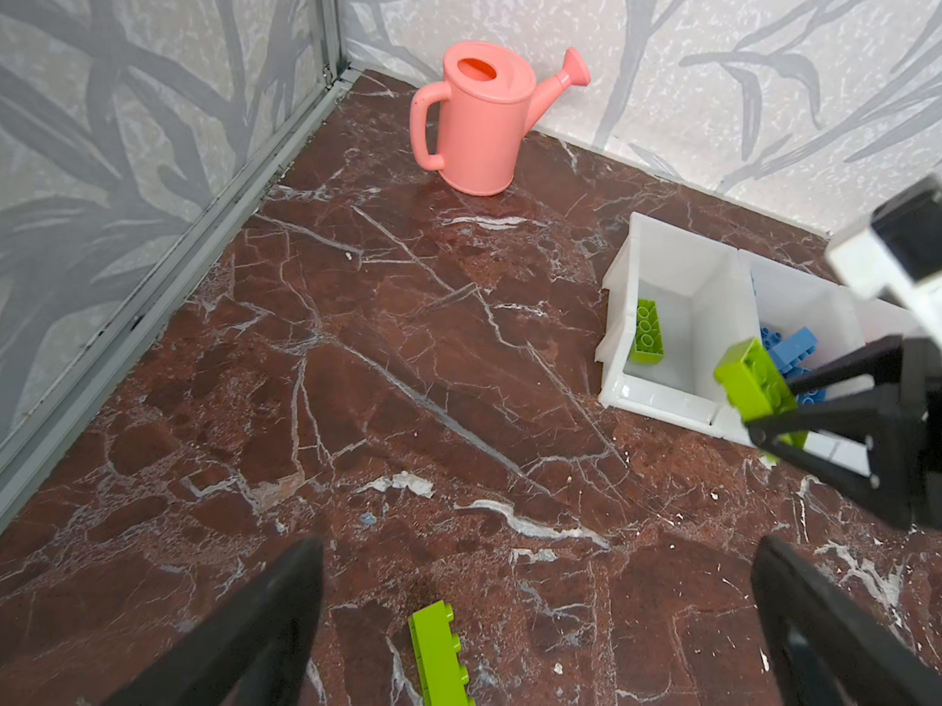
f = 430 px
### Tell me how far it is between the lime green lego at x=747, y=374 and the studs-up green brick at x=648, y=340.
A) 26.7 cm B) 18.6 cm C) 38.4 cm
B

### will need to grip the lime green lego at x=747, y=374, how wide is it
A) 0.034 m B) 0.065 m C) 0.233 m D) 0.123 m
A

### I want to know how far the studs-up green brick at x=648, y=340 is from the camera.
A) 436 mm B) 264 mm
A

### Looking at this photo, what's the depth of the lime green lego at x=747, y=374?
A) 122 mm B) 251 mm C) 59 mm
B

